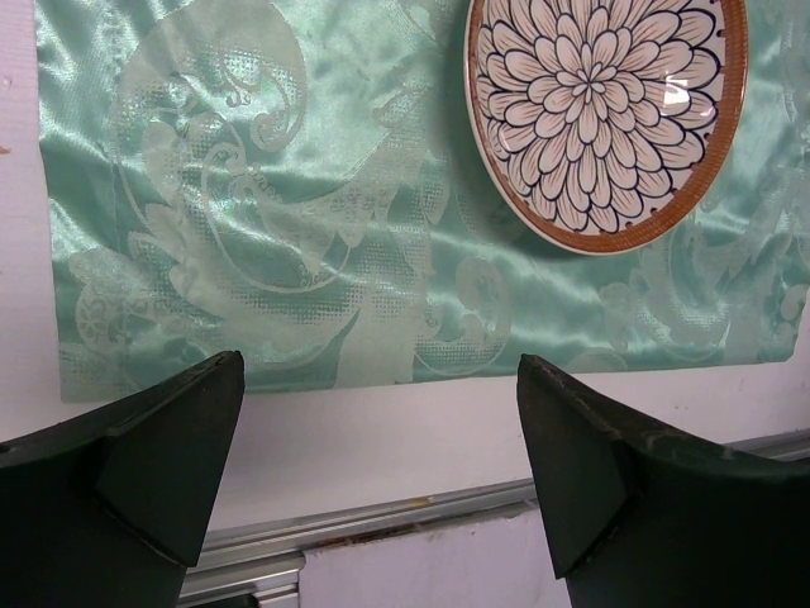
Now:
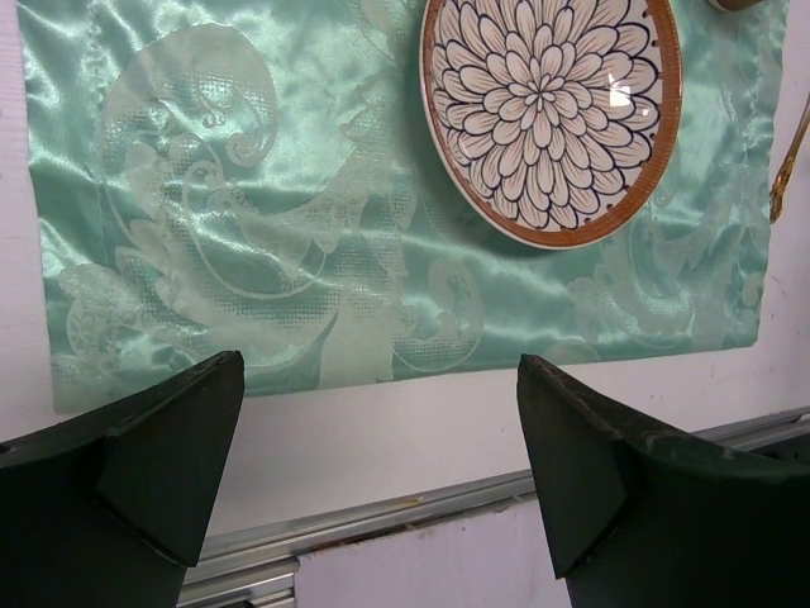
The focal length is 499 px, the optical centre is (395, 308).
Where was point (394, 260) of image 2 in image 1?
[421, 257]
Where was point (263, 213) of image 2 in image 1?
[286, 201]
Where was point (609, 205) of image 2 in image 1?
[653, 209]
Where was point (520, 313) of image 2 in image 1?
[549, 317]
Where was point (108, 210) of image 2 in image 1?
[122, 193]
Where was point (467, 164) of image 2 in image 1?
[506, 158]
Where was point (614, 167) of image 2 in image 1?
[662, 168]
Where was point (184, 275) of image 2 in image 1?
[200, 264]
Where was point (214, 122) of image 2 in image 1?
[238, 100]
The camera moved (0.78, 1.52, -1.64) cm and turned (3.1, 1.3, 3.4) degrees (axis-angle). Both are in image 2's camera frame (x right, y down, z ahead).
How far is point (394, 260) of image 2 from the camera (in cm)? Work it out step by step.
Match in image 1: (421, 257)
Lens distortion: small
With the camera's turn undone = (421, 257) rotated by (-3.1, -1.3, -3.4) degrees = (407, 283)
Disparity in y = 283 - 260 = 23 px
Pixels from centre = 283 - 308 = -25 px
Depth = (focal length * move down - pixels from centre * move ahead) / disparity = (499 * 1.52 - (-25) * (-1.64)) / 23 = (758.48 - 41) / 23 = 717.48 / 23 = 31.2 cm
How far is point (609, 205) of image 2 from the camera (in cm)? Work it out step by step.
Match in image 1: (653, 209)
Lens distortion: small
With the camera's turn undone = (653, 209) rotated by (-3.1, -1.3, -3.4) degrees = (631, 223)
Disparity in x = 631 - 609 = 22 px
Pixels from centre = 631 - 395 = 236 px
Depth = (focal length * move right - pixels from centre * move ahead) / disparity = (499 * 0.78 - 236 * (-1.64)) / 22 = (389.22 - (-387.04)) / 22 = 776.26 / 22 = 35.3 cm
